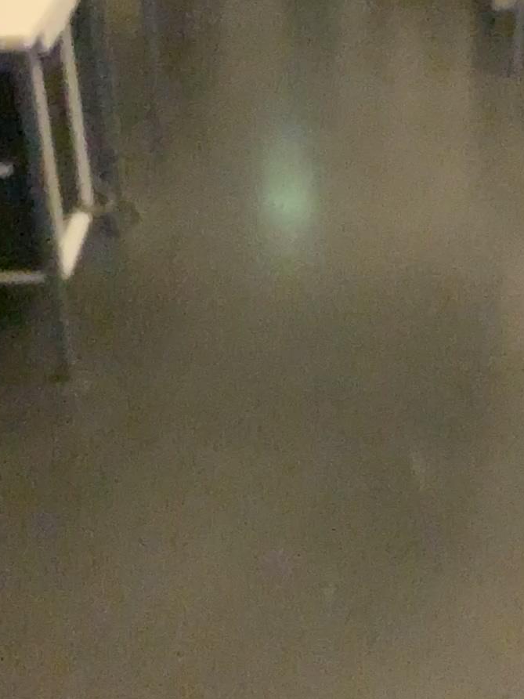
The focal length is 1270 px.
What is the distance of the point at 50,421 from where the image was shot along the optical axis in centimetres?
258

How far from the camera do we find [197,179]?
3660 mm

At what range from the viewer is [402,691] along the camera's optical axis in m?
1.87

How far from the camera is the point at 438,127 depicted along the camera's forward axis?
13.1 ft

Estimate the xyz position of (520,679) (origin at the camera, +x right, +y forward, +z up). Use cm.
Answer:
(38, 188, -49)

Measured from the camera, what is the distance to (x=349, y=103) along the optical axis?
4.21 metres

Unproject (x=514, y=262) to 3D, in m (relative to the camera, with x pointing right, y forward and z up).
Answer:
(0.62, 3.10, 0.21)

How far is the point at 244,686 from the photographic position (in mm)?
1892

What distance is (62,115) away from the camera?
2.94 m

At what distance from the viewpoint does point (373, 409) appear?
2561 millimetres

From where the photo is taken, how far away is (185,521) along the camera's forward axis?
226 centimetres

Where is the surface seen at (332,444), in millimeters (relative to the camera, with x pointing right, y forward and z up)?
(137, 2460, -184)
